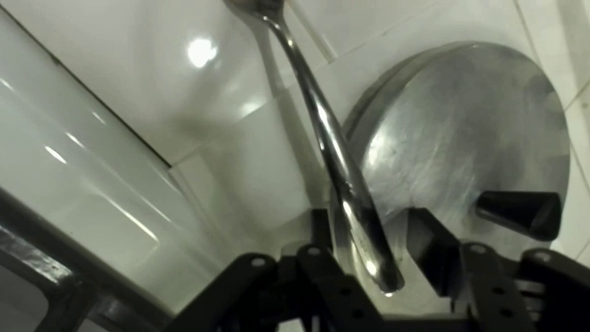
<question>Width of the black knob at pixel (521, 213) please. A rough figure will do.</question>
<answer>2 centimeters</answer>
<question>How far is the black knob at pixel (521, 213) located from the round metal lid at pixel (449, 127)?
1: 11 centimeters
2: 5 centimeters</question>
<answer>2</answer>
